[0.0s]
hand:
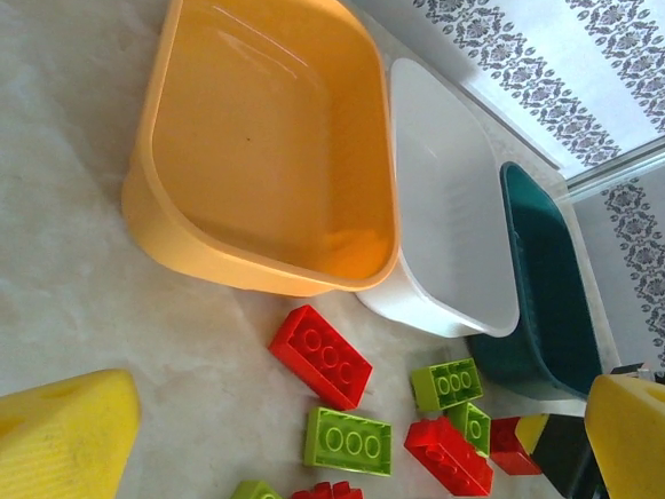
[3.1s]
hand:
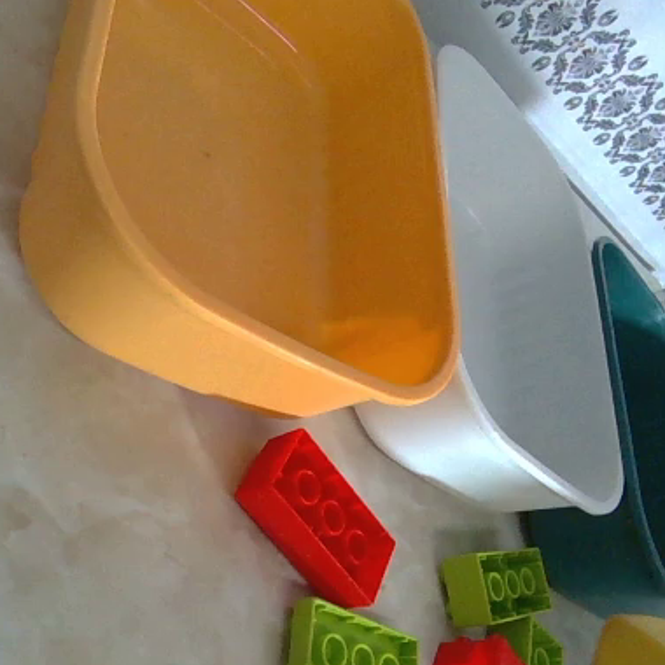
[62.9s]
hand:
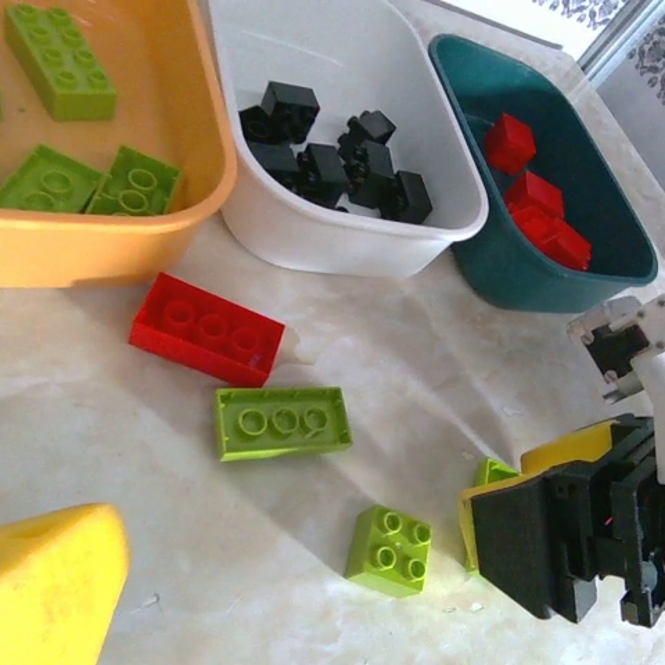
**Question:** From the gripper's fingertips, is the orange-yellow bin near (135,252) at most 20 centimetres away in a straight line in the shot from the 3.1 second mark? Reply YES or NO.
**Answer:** YES

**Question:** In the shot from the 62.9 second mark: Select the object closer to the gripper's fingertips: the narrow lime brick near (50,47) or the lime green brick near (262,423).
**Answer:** the lime green brick

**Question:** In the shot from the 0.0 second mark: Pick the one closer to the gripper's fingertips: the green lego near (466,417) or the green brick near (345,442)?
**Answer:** the green brick

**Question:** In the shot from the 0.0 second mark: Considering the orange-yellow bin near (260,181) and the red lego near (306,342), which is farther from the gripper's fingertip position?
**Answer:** the orange-yellow bin

